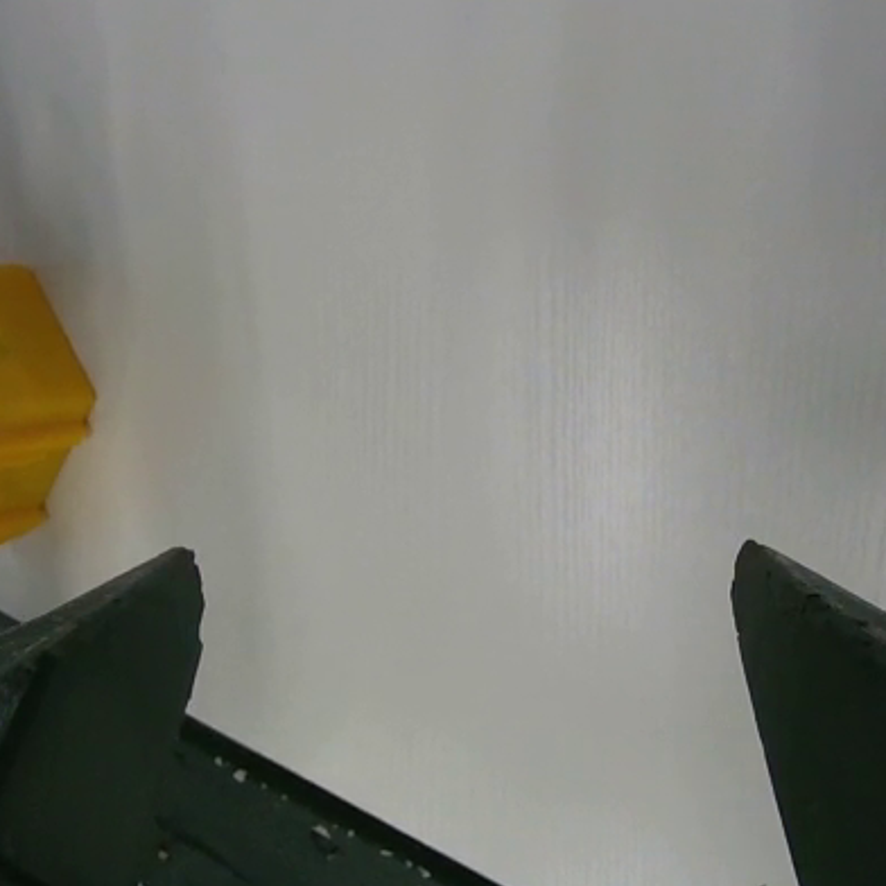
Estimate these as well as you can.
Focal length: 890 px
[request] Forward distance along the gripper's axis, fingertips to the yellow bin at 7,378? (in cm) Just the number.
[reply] 24.2
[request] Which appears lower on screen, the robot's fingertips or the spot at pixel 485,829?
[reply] the spot at pixel 485,829
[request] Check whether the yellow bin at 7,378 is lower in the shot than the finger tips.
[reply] no
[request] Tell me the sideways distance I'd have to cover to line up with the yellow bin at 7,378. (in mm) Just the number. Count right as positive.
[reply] -249
